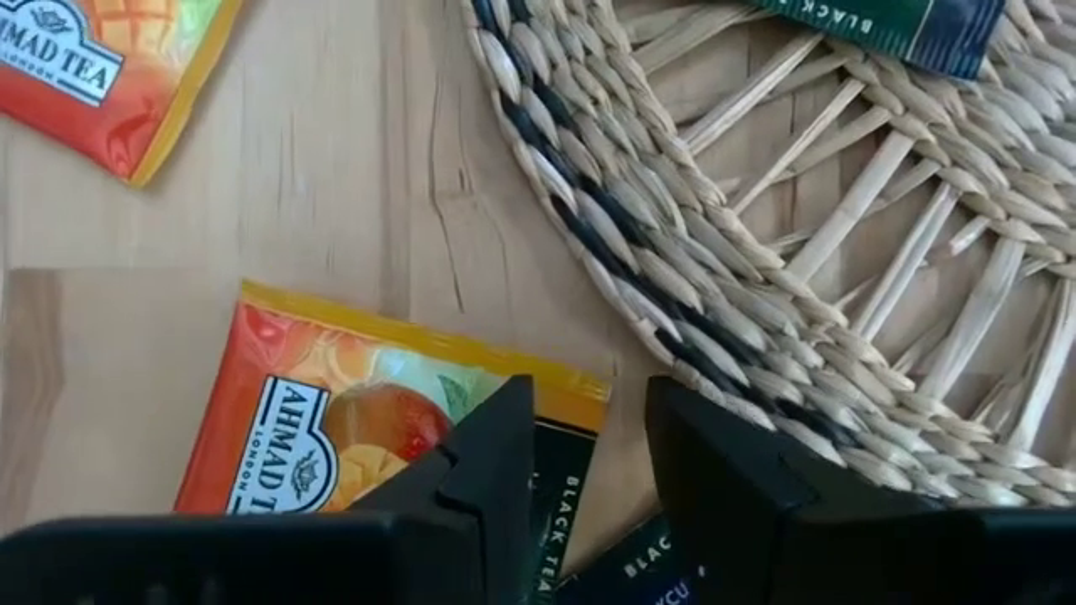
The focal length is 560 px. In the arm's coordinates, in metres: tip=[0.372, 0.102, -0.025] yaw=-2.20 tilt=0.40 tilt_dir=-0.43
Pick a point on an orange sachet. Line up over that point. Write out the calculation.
Orange sachet: at (337, 427)
Spot straight below the gripper: (602, 400)
Error right in the image ≈ -0.044 m
Error up in the image ≈ -0.002 m
Image right, in the arm's axes = (cos(yaw), sin(yaw)) = (cos(-2.20), sin(-2.20)) = (-0.589, -0.808)
Image up, in the arm's axes = (-sin(yaw), cos(yaw)) = (0.808, -0.589)
Move = error right × image right + error up × image up = -0.044 × (-0.589, -0.808) + (-0.002) × (0.808, -0.589) = (0.024, 0.037) m
New position = tip + move = (0.372, 0.102) + (0.024, 0.037) = (0.396, 0.139) m
Distance to move = √(0.024² + 0.037²) = 0.044 m
Lined up to begin with (within 0.02 m)? 0.044 ≥ 0.02, so no
